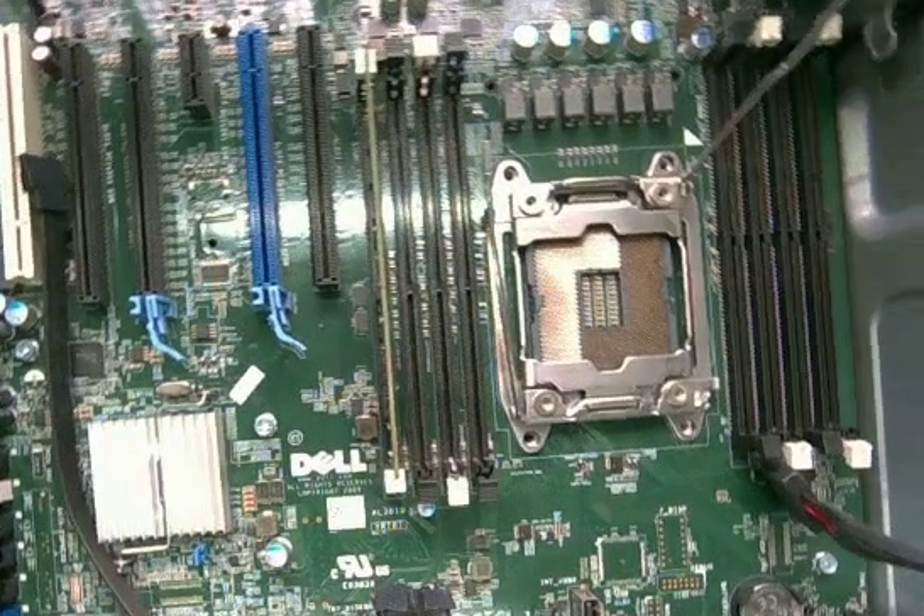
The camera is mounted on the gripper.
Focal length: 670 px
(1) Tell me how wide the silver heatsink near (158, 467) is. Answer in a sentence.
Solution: A gripper closing on the silver heatsink near (158, 467) needs an opening of about 45 mm.
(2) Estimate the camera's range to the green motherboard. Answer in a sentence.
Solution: From the lens, the green motherboard is about 237 mm away.
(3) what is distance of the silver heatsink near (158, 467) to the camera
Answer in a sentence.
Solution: The image puts the silver heatsink near (158, 467) at a depth of 227 mm.
